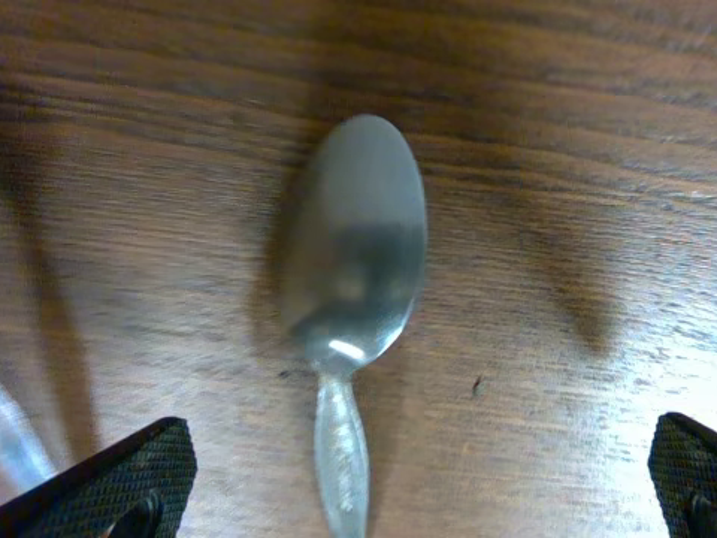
To bring the tool in line with the spoon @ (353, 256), nudge it left.
To line the gripper up with the spoon in its own frame, it must move 1.4 inches up.
The remaining forward travel before the fingers are even with the spoon is 0.5 inches.
